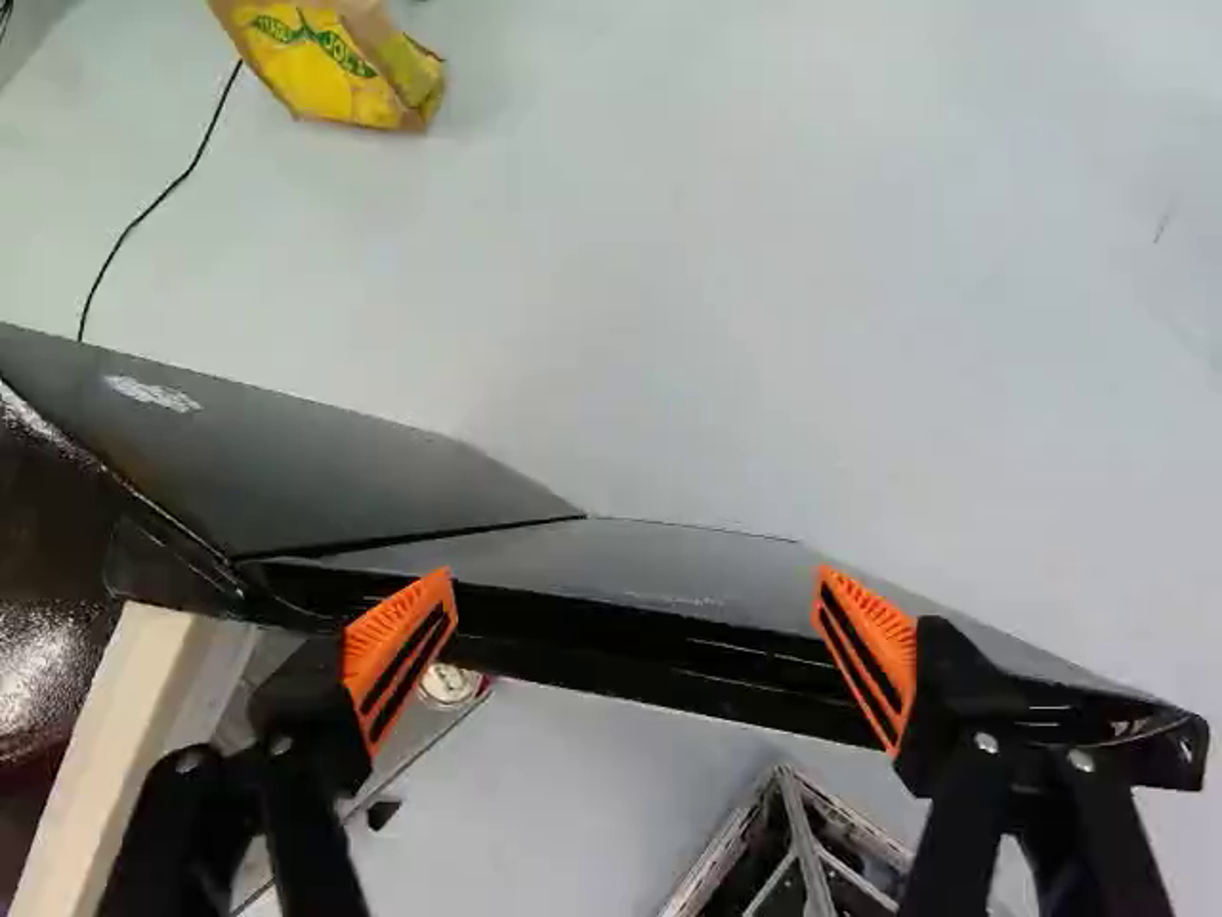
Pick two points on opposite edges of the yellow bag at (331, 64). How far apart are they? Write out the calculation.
Physical size: about 47.3 cm
Edges: (251, 64), (442, 64)
Size in the image = 442 - 251 = 191 px
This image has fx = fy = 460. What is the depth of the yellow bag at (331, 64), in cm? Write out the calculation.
Distance from the camera = focal length * physical size / size in the image = 460 * 47.3 / 191 = 113.9 cm
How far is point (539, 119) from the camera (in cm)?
112.1
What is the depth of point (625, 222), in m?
1.07
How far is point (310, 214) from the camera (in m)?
1.21
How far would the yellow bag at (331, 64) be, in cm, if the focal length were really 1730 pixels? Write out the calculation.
Distance from the camera = focal length * physical size / size in the image = 1730 * 47.3 / 191 = 428.4 cm
